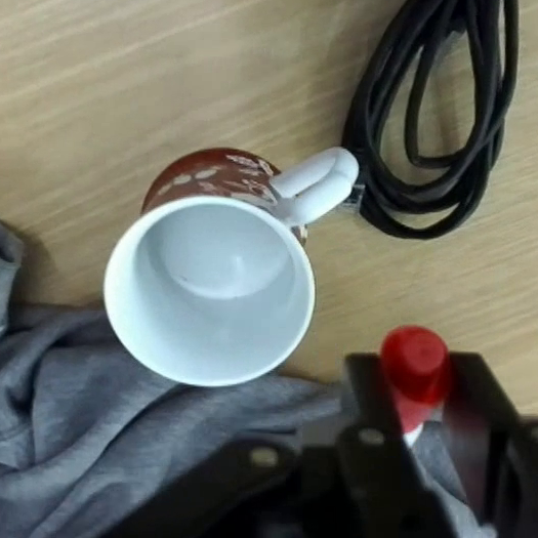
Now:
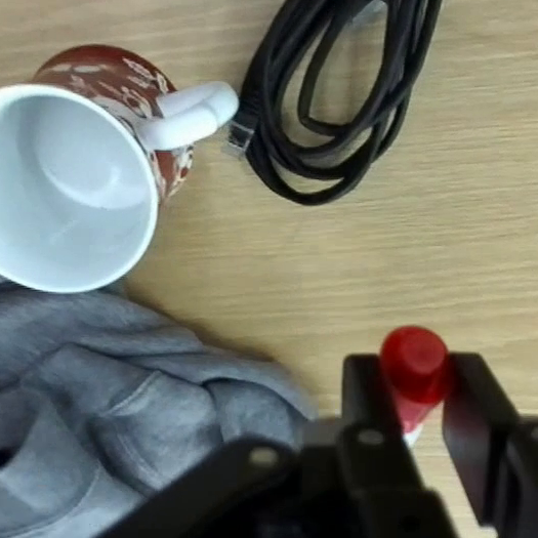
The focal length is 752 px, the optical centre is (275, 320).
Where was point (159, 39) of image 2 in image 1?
[252, 129]
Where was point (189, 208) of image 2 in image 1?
[314, 274]
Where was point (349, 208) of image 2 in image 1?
[466, 230]
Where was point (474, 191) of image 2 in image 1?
out of view
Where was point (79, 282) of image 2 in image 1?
[254, 368]
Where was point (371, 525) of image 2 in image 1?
on the gripper
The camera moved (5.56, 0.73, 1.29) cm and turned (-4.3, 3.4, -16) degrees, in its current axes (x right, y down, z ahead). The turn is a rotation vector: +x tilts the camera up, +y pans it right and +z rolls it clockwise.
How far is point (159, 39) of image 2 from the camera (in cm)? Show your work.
Same point in image 1: (252, 129)
Lens distortion: small
With the camera's turn undone = (252, 129) rotated by (4.3, -3.4, 16) degrees = (270, 63)
Shift in x = 270 − 159 = 111 px
Pixels from centre = 270 − 275 = -5 px
Depth = (focal length × move right − pixels from centre × move ahead) ÷ shift = (752 × 5.56 − (-5) × 1.29) ÷ 111 = (4181.12 − (-6.45)) ÷ 111 = 4187.57 ÷ 111 = 37.7 cm
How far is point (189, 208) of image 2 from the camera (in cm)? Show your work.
Same point in image 1: (314, 274)
Lens distortion: small
With the camera's turn undone = (314, 274) rotated by (4.3, -3.4, 16) degrees = (289, 224)
Shift in x = 289 − 189 = 100 px
Pixels from centre = 289 − 275 = 14 px
Depth = (focal length × move right − pixels from centre × move ahead) ÷ shift = (752 × 5.56 − 14 × 1.29) ÷ 100 = (4181.12 − 18.06) ÷ 100 = 4163.06 ÷ 100 = 41.6 cm
